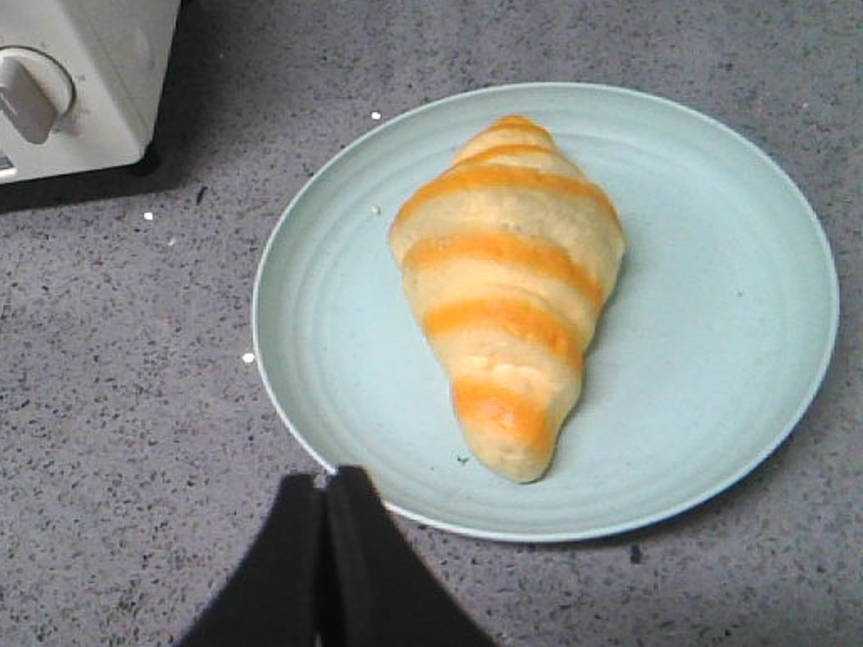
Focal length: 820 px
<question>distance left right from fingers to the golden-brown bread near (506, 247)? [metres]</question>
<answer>right: 0.06 m</answer>
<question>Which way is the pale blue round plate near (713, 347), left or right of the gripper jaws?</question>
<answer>right</answer>
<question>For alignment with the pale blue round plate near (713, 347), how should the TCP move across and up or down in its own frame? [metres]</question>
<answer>right: 0.13 m, down: 0.04 m</answer>
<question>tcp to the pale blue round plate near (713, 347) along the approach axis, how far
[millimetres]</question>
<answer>165 mm</answer>
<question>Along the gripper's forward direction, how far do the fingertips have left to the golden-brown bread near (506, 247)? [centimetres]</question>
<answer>17 cm</answer>
